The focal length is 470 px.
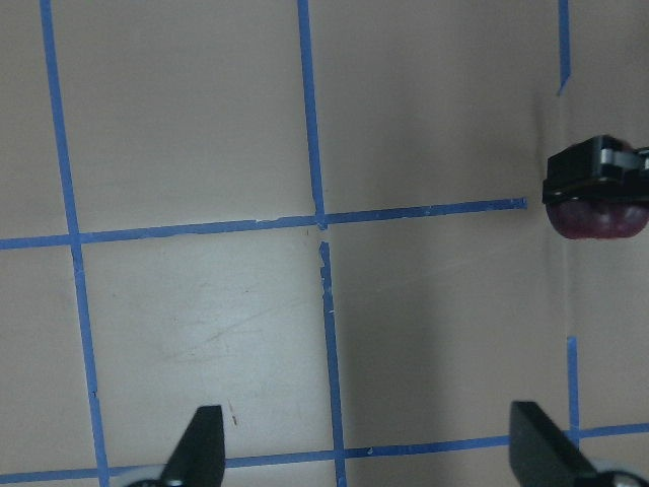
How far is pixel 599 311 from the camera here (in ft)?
1.521

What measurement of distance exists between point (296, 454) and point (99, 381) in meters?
0.209

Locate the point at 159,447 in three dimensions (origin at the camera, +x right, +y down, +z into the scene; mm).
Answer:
(-169, 204, 474)

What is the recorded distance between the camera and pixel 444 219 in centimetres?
45.4

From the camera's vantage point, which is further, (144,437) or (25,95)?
(144,437)

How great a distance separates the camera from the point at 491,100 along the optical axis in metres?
0.444

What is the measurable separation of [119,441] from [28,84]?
357mm

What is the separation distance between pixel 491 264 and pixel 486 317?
53mm

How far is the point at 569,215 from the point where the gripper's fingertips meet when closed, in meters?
0.301

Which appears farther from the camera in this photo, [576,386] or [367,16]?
[576,386]

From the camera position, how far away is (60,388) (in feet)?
1.533

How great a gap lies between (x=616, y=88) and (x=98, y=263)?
52.2cm

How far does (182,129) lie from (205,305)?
17.1cm

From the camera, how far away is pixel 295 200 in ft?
1.482

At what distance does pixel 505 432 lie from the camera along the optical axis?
475mm

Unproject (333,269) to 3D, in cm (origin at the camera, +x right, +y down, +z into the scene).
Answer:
(0.6, 2.3, 45.8)

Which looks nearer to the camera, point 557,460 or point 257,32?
point 557,460

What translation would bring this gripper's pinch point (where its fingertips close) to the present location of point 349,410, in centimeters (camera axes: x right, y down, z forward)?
(1.0, 10.8, 31.1)

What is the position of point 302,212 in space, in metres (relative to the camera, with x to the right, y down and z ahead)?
(-0.024, -0.032, 0.453)

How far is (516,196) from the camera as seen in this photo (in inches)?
17.82

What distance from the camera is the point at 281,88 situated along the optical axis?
442 mm

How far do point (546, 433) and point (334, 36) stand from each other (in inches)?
15.83

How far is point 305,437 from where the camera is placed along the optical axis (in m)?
0.474

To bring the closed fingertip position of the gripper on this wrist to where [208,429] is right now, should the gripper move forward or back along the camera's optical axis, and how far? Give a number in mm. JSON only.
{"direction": "back", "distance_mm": 30}

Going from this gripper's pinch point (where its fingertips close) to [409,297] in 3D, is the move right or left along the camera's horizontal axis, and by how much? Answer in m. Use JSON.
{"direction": "right", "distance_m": 0.068}
